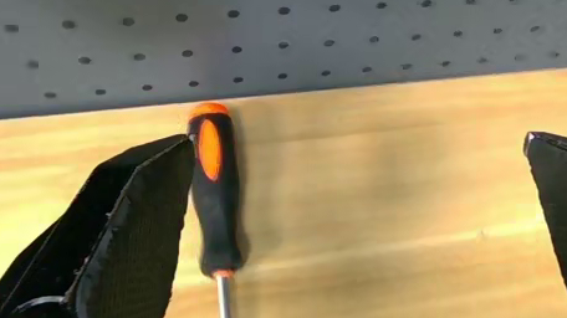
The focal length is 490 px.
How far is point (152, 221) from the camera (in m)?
0.078
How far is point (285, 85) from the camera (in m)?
0.288
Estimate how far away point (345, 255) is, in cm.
22.8
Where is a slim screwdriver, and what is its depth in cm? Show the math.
Pixel: (214, 191)
Edges: (201, 254), (238, 251)
Size in pixels = sqrt((238 - 201)^2 + (254 - 251)^2) = 37 px
Physical size: about 1.7 cm
Depth = focal length * physical size / size in pixels = 490 * 1.7 / 37 = 22.5 cm
